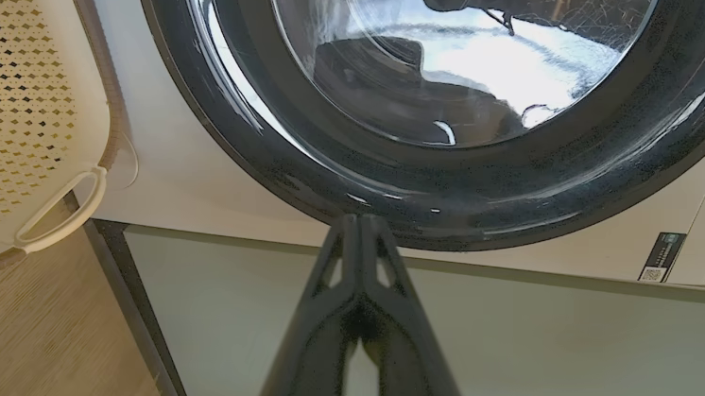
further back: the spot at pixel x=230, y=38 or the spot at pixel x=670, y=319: the spot at pixel x=670, y=319
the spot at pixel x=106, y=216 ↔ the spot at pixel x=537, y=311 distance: 21.3 in
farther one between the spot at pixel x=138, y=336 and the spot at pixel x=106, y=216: the spot at pixel x=138, y=336
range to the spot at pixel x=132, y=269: 27.1 in
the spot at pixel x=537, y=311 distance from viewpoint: 20.8 in
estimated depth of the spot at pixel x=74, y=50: 17.4 in
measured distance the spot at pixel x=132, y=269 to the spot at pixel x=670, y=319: 27.1 in
